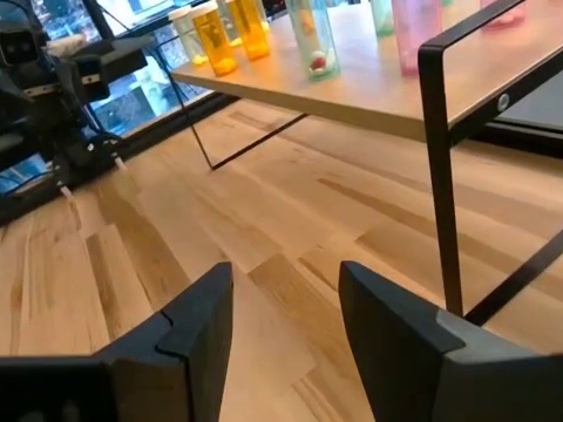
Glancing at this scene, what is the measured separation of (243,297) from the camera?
327mm

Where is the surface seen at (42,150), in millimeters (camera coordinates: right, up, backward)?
(-425, 107, -642)

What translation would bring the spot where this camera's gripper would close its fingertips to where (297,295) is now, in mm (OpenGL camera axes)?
(9, -51, -202)

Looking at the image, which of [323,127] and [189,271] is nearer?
[189,271]

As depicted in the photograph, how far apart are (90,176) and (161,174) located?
17.8 cm

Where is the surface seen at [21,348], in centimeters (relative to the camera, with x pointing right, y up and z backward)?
(-25.5, -13.5, -35.1)

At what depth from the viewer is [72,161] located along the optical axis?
65.1 cm

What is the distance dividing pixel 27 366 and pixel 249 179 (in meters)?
0.46

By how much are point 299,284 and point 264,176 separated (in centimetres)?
20.1

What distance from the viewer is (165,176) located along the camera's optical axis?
1.908 feet

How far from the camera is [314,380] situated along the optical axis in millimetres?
249

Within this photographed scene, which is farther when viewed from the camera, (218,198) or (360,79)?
(218,198)

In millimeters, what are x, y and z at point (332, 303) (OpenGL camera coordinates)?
(39, -71, -295)

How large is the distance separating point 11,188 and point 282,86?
773 millimetres

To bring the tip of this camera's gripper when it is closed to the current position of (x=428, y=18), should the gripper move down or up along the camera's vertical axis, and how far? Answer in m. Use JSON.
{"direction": "up", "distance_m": 0.118}

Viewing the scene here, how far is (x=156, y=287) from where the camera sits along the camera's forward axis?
0.37m

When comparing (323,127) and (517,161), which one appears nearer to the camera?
(517,161)

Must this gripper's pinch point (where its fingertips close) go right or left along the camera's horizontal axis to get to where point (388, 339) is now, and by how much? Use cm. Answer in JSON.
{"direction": "right", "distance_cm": 1.8}

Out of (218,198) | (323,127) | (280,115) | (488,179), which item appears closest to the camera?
(488,179)

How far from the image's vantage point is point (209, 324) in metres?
0.07

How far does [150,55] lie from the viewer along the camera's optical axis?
1.10 meters

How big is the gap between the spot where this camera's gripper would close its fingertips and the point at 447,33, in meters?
0.12

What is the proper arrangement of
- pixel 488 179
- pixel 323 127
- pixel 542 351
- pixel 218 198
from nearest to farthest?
pixel 542 351
pixel 488 179
pixel 218 198
pixel 323 127

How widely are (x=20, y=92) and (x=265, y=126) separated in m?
0.35

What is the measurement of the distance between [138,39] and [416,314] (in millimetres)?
1208

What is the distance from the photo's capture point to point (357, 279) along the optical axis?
0.09m

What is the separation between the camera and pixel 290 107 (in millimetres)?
261
